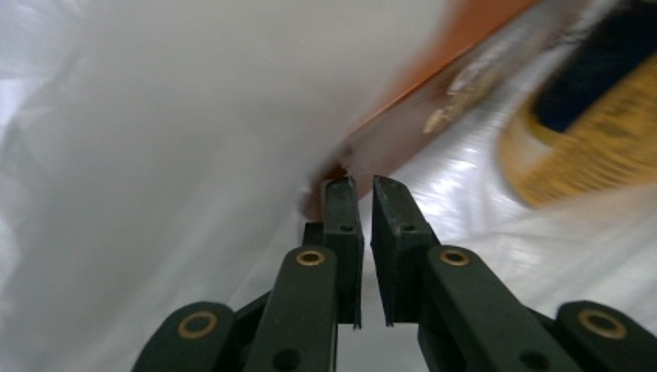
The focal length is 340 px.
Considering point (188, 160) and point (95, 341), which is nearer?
point (95, 341)

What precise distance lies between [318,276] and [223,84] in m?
0.133

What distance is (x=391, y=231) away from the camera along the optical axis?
0.081 metres

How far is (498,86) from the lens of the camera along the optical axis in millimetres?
158

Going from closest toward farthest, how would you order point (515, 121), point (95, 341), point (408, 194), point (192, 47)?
point (408, 194)
point (95, 341)
point (515, 121)
point (192, 47)

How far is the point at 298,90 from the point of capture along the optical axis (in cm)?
16.6

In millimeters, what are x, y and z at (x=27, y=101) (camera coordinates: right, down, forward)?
(-149, -42, 165)

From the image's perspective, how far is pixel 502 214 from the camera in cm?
13.7

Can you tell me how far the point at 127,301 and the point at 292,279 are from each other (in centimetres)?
9.3

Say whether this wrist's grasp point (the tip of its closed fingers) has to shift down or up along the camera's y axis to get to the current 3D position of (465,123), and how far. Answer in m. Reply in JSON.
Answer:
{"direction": "up", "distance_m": 0.037}

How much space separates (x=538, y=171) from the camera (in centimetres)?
12.7

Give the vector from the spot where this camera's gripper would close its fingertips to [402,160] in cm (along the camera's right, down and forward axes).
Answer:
(2.1, -1.8, 2.8)

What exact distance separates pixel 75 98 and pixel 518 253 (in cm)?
21.5

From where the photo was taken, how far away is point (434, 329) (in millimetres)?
70

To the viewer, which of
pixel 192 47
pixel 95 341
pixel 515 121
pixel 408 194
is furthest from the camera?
pixel 192 47

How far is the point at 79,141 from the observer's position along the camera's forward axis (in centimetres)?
15.4

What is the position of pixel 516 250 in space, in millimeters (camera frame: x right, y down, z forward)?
(74, 25, 131)

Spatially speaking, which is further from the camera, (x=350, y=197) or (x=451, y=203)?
(x=451, y=203)

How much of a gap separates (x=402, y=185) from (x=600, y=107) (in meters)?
0.065

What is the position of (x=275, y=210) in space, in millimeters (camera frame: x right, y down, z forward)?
(-22, 10, 138)

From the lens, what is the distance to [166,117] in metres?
0.159

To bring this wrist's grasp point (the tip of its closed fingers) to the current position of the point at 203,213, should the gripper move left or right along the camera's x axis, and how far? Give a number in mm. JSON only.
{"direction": "left", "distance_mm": 61}

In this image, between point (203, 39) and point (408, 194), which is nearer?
point (408, 194)

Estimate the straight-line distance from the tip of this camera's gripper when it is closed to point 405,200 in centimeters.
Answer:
2.5

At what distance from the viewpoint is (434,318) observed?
0.231 ft

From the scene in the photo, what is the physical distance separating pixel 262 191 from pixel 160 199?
0.139ft

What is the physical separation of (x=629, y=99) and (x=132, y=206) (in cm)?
17.5
